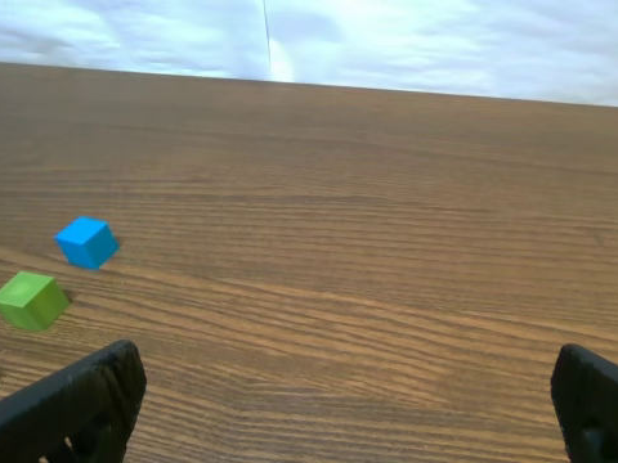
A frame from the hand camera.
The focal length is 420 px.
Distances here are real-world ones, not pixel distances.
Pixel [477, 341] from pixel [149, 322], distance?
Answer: roughly 8.4 inches
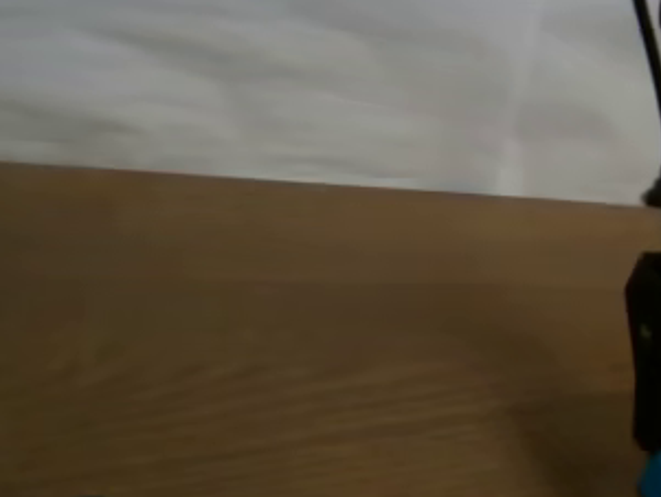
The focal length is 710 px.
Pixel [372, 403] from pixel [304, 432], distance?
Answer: roughly 1.7 inches
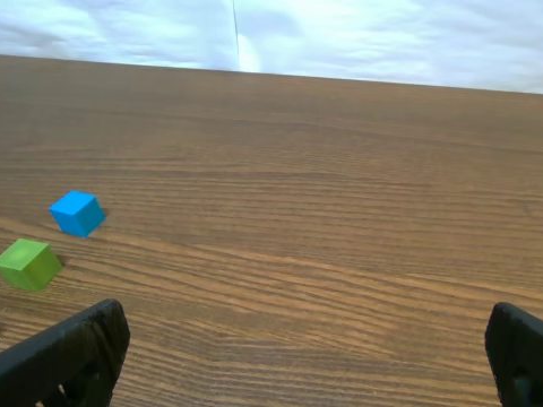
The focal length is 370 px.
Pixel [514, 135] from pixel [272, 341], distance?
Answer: roughly 15.1 inches
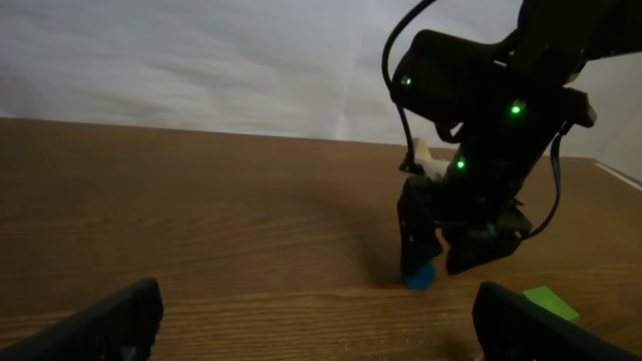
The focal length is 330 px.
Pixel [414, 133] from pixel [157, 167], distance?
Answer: roughly 20.5 inches
